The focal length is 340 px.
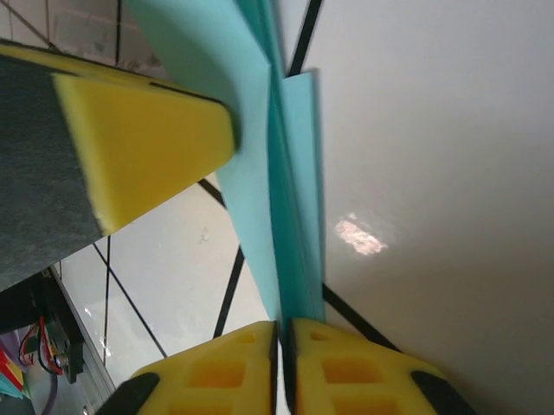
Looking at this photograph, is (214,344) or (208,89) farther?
(208,89)

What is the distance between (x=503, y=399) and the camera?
0.061m

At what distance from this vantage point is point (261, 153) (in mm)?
88

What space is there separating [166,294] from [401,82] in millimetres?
131

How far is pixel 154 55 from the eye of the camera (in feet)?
0.405

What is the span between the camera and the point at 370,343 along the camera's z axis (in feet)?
0.243

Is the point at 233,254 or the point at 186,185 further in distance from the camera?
the point at 233,254

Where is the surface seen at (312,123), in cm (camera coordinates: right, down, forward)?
(0.8, -2.0, 7.8)

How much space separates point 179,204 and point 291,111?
0.220ft

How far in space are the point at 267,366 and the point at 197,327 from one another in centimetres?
8.0

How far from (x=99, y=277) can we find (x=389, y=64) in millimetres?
221

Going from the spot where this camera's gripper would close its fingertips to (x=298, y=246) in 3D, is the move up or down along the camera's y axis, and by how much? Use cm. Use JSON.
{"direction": "up", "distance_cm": 2.5}

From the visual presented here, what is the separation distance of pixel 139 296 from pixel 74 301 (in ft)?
0.496

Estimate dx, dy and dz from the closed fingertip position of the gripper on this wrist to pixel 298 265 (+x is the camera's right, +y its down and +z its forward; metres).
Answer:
(0.003, -0.021, -0.007)

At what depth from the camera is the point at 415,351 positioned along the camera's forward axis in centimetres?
7.1

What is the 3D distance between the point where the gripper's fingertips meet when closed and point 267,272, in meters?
0.018

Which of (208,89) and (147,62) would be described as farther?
(147,62)

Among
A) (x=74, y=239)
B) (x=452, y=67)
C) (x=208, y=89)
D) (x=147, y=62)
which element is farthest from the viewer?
(x=147, y=62)

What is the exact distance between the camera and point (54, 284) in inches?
12.67

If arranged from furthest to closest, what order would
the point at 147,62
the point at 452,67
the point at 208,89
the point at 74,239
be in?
the point at 147,62, the point at 208,89, the point at 74,239, the point at 452,67

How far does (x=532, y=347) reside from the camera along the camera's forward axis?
0.056 m

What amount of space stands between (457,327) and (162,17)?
4.73 inches

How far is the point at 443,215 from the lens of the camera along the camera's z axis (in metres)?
0.063

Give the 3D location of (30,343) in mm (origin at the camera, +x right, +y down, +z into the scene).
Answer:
(-240, 129, 330)

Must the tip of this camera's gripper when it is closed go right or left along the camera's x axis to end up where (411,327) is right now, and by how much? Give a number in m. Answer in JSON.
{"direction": "right", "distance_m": 0.026}

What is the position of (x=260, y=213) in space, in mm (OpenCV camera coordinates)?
(-4, 1, 93)

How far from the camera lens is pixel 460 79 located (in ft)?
0.185
